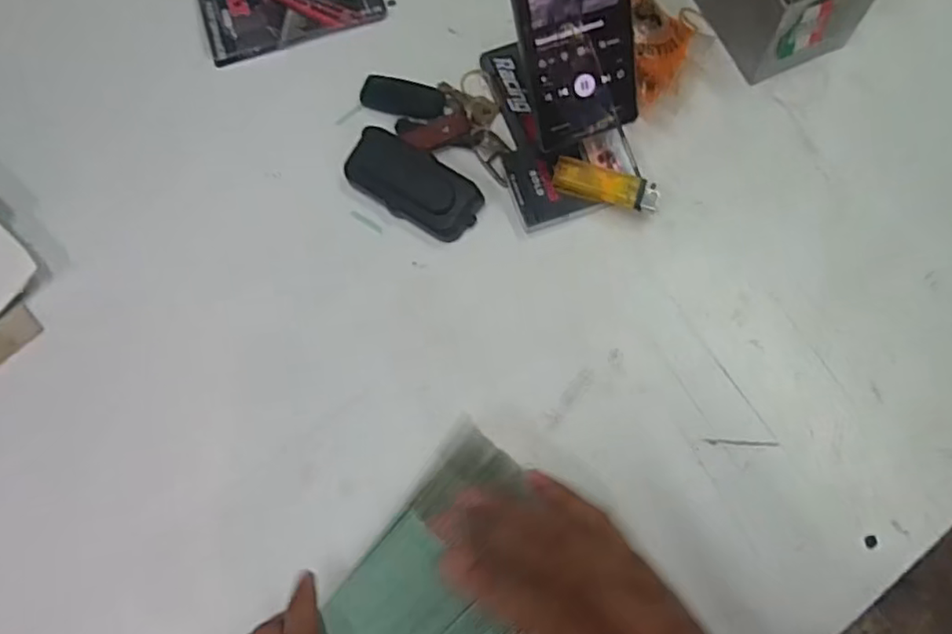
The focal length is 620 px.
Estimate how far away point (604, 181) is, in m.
0.462
